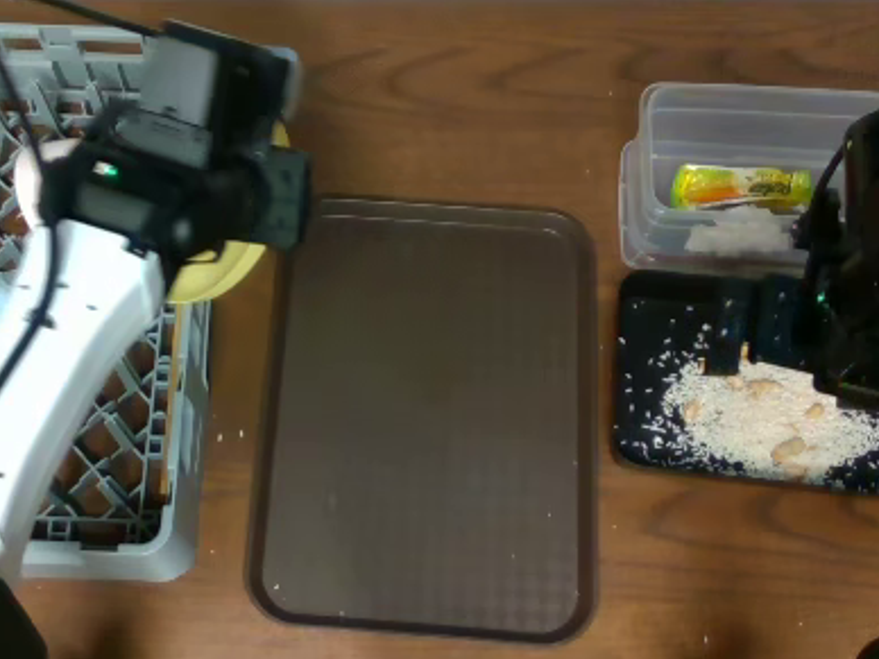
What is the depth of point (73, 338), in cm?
47.9
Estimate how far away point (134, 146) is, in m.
0.57
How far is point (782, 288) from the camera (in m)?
0.69
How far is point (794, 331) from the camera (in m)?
0.67
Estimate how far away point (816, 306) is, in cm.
64.3
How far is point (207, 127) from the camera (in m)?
0.58
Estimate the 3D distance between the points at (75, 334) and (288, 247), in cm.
23.7
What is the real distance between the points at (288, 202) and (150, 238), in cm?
19.2
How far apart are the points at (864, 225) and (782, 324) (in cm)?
13.7
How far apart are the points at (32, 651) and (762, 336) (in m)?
0.49
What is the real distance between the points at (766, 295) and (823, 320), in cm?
5.4
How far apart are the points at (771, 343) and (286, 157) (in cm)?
33.8
